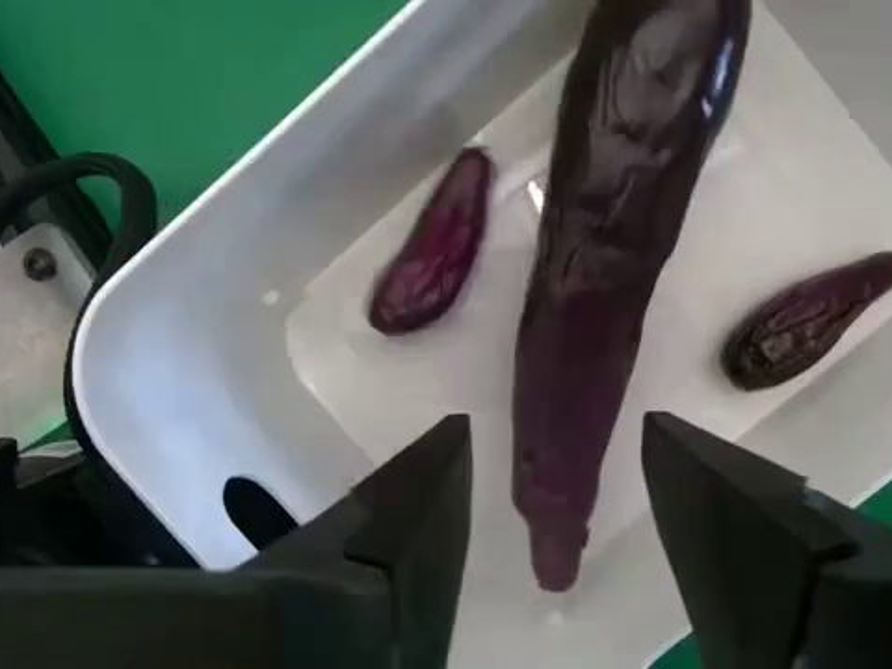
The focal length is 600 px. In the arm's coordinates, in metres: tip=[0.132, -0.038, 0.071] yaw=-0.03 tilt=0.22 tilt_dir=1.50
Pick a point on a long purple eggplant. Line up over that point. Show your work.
Long purple eggplant: at (614, 279)
Spot straight below the gripper: (536, 394)
Gap right in the picture ≈ 0.018 m
Gap up in the picture ≈ 0.029 m
Picture right, in the arm's axes = (cos(yaw), sin(yaw)) = (cos(-0.03), sin(-0.03)) = (1.000, -0.030)
Picture up, in the arm's axes = (-sin(yaw), cos(yaw)) = (0.030, 1.000)
Move = gap right * picture right + gap up * picture up = 0.018 * (1.000, -0.030) + 0.029 * (0.030, 1.000) = (0.019, 0.028) m
Target = tip + move = (0.132, -0.038) + (0.019, 0.028) = (0.151, -0.010) m
Length of the move = sqrt(0.019^2 + 0.028^2) = 0.034 m
Lined up before moving (within 0.02 m)? 0.034 >= 0.02, so no
